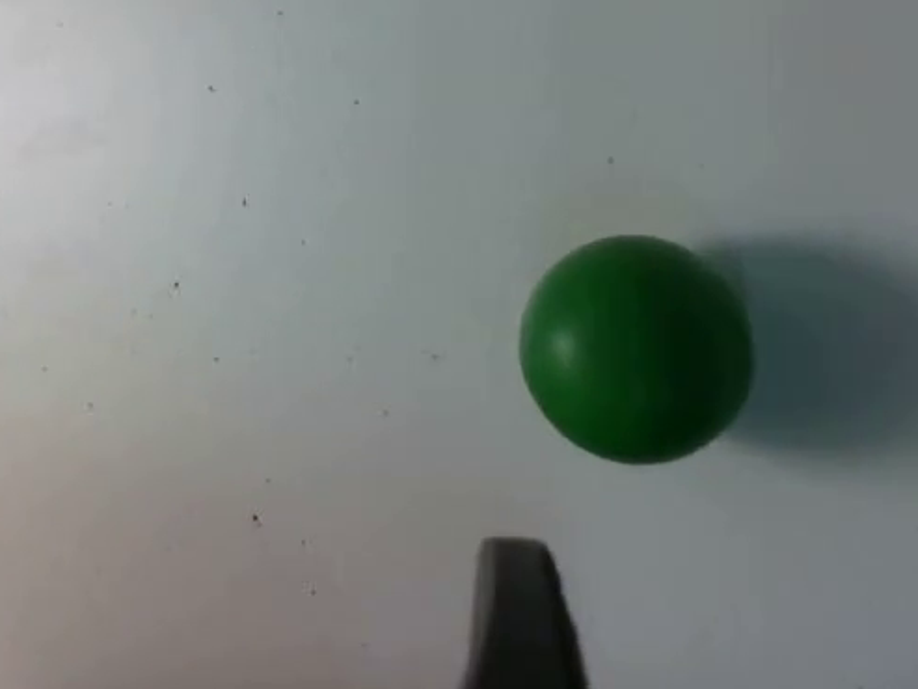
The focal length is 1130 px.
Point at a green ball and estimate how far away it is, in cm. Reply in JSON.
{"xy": [635, 352], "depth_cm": 19.7}
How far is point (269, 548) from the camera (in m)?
0.290
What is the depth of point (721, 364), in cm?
19.6
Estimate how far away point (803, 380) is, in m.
0.228
